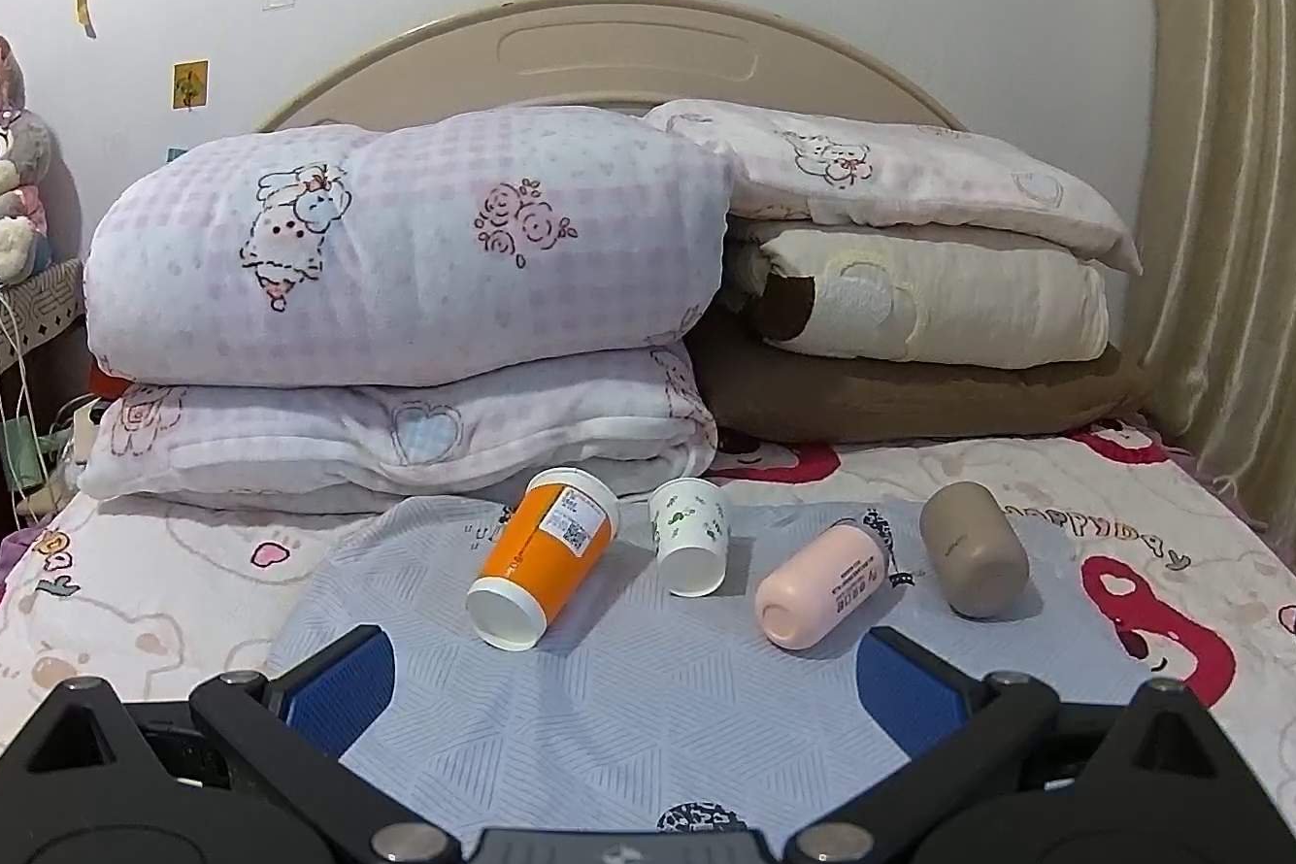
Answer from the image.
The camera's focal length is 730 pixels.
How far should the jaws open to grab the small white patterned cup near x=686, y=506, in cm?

Close to 6.0 centimetres.

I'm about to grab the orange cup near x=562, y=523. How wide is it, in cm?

roughly 6.8 centimetres

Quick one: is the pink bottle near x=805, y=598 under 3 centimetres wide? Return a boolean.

false

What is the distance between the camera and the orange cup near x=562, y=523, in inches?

It's about 21.4 inches away.

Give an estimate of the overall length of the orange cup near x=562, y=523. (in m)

Somewhere around 0.154 metres.

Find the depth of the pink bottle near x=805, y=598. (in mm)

494 millimetres.

